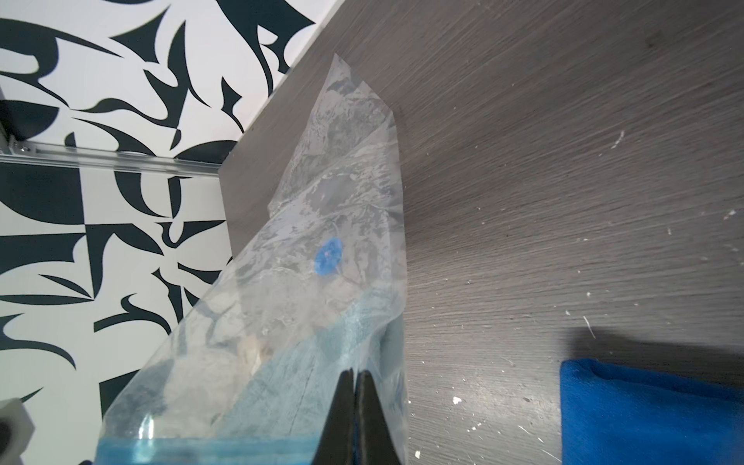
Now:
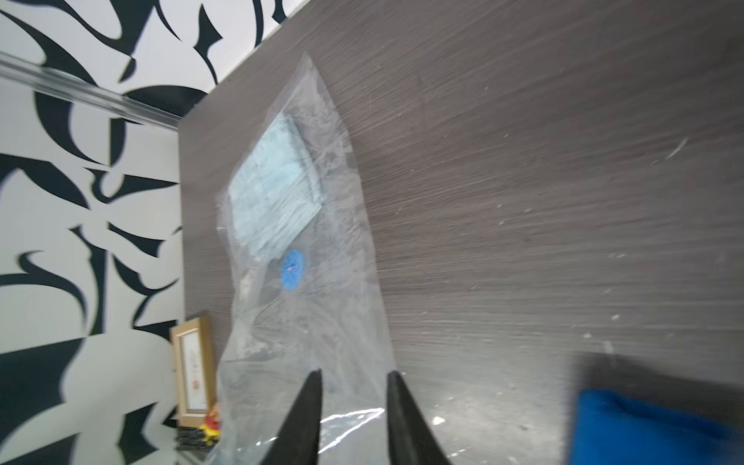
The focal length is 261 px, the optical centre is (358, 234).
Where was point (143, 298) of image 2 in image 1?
[212, 321]
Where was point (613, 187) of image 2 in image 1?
[570, 180]
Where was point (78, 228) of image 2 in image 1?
[157, 271]
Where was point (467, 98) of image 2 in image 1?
[440, 118]
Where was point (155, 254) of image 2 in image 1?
[216, 283]
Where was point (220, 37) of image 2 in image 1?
[240, 97]
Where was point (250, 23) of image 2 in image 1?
[261, 79]
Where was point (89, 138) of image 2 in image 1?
[156, 198]
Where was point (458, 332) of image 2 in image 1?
[462, 322]
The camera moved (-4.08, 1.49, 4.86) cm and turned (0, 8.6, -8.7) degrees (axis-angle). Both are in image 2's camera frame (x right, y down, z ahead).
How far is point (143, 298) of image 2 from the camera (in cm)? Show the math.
Match in image 1: (212, 321)
Lens distortion: small
With the camera's turn undone = (212, 321) rotated by (0, -8.6, 8.7) degrees = (142, 302)
Disparity in y = 302 - 298 = 4 px, too small to triangulate
Depth ≈ 60.2 cm
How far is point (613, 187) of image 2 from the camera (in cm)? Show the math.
Match in image 1: (570, 180)
Lens distortion: small
With the camera's turn undone = (570, 180) rotated by (0, -8.6, 8.7) degrees = (517, 212)
Disparity in x = 517 - 613 = -96 px
Pixels from centre = 517 - 358 = 159 px
Depth = (focal length × move right - pixels from centre × move ahead) / disparity = (261 × (-4.08) - 159 × 4.86) / (-96) = (-1064.88 - 772.74) / (-96) = -1837.62 / (-96) = 19.1 cm
